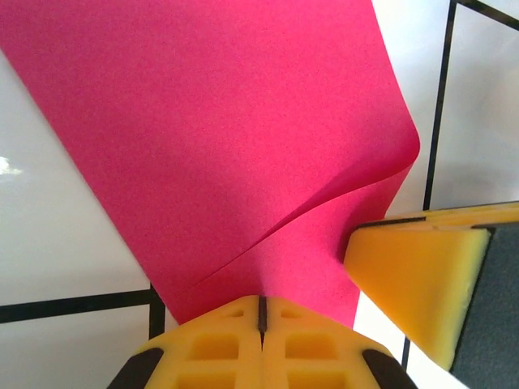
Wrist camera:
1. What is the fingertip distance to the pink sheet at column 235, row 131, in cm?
~5.3 centimeters.
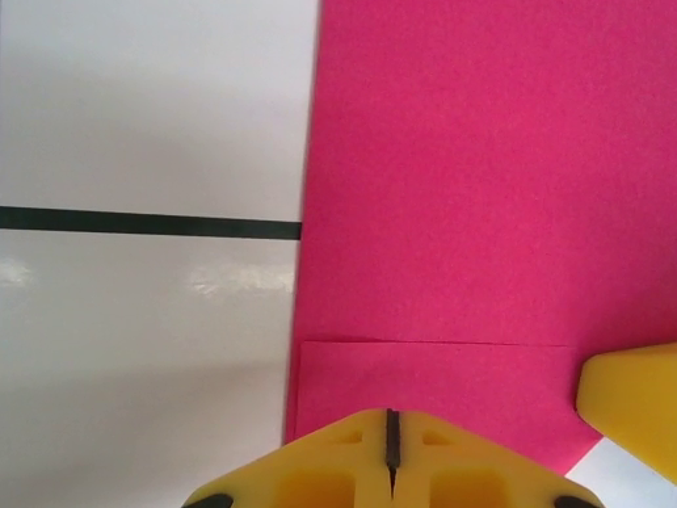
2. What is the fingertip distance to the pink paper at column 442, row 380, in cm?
~3.7 centimeters.
